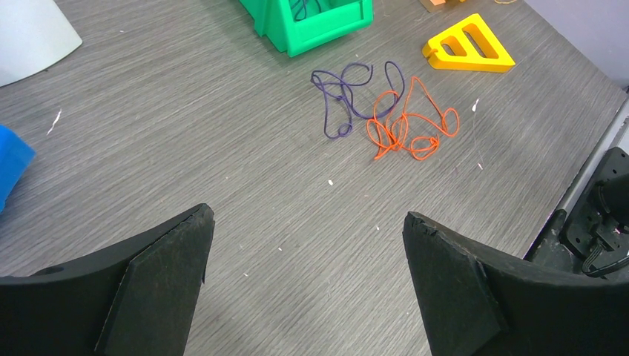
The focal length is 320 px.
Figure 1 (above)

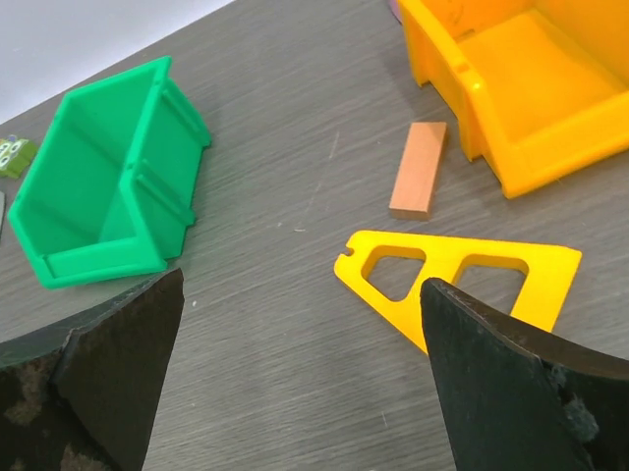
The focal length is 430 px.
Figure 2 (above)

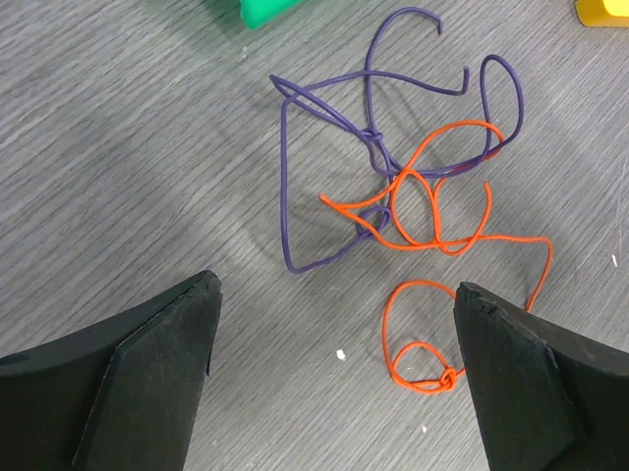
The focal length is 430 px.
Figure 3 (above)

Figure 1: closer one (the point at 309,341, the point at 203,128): The point at 309,341.
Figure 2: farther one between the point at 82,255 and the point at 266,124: The point at 266,124.
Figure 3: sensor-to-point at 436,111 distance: 199 millimetres.
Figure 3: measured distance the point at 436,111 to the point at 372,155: 43 millimetres.
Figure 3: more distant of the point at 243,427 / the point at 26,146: The point at 243,427.
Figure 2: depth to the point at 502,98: 308 millimetres.
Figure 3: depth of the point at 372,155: 186 millimetres.
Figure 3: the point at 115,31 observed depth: 153 millimetres.
